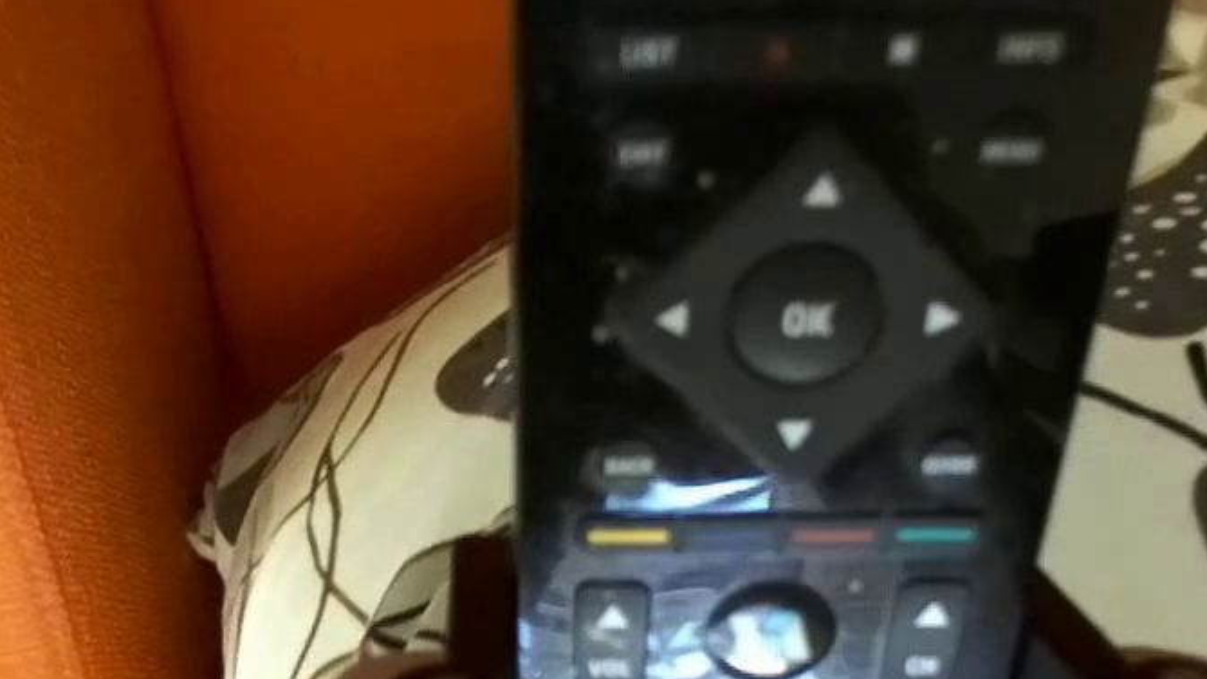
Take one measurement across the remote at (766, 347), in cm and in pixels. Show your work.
Physical span ≈ 5.3 cm
Endpoints: (515, 347), (1085, 347)
Apparent span = 1085 - 515 = 570 px
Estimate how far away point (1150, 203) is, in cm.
36.1
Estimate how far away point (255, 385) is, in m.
0.547
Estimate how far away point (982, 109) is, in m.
0.112
